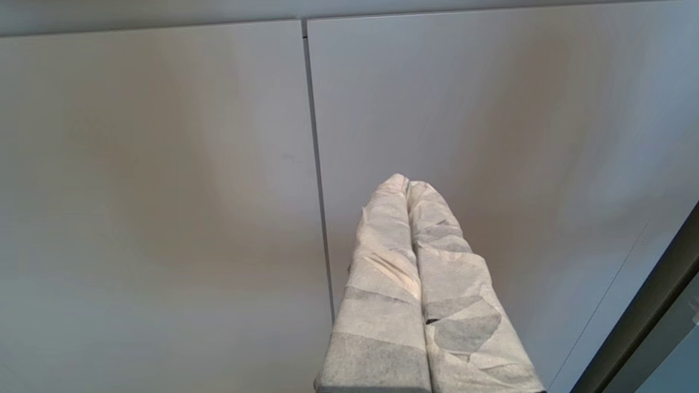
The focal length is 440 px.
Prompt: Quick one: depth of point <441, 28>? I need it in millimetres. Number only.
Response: 399

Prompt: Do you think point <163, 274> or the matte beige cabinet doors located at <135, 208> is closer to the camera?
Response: matte beige cabinet doors located at <135, 208>

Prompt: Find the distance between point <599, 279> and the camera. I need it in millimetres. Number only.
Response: 721

